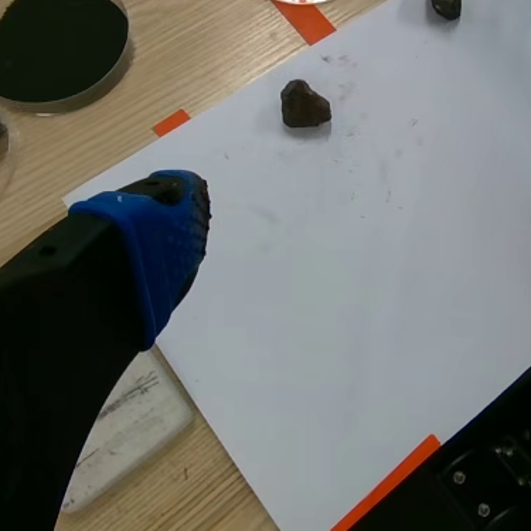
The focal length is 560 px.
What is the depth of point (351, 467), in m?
0.250
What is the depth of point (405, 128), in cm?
31.5
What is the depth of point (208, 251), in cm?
28.0
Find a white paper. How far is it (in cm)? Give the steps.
Pixel: (381, 207)
Edges: (299, 55), (515, 379)
Size in the image = √((515 - 299)² + (379 - 55)²) = 389 px
True size ≈ 21.1 cm
Depth = focal length × true size / size in the image = 560 × 21.1 / 389 = 30.4 cm
